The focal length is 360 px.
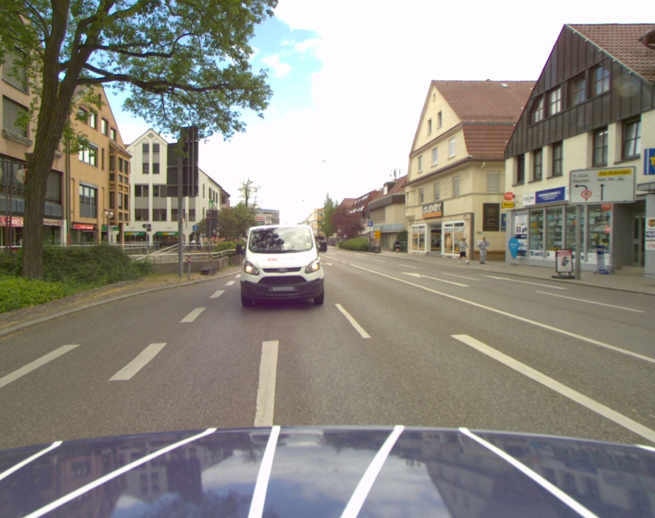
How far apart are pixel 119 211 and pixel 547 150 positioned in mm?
31871

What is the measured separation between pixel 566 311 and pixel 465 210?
20754mm

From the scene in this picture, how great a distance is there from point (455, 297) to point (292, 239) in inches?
185

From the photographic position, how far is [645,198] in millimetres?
15552

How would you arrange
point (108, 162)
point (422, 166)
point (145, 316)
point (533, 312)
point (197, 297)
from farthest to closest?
point (422, 166) → point (108, 162) → point (197, 297) → point (533, 312) → point (145, 316)

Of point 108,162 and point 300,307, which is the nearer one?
point 300,307

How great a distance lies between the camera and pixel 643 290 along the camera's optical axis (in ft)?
42.5

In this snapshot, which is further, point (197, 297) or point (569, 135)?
point (569, 135)

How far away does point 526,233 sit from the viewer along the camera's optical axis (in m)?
22.2

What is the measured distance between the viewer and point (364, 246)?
46.9 m

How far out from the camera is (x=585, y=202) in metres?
14.4

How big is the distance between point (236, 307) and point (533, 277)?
13126 mm

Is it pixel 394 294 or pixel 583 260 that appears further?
pixel 583 260

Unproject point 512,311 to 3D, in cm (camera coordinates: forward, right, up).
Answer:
(880, 398, -113)

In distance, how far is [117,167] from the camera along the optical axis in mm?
30332

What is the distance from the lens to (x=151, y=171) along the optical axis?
155 feet

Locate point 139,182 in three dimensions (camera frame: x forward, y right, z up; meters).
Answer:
(47.02, -26.39, 10.60)

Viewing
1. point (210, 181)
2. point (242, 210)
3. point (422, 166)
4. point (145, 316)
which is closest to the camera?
point (145, 316)

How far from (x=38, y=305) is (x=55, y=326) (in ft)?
3.26

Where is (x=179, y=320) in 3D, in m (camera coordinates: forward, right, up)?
(7.55, -3.23, -1.32)

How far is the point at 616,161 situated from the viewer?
16530 millimetres

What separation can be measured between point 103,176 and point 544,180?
31.9m

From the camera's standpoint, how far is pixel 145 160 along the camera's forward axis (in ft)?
155
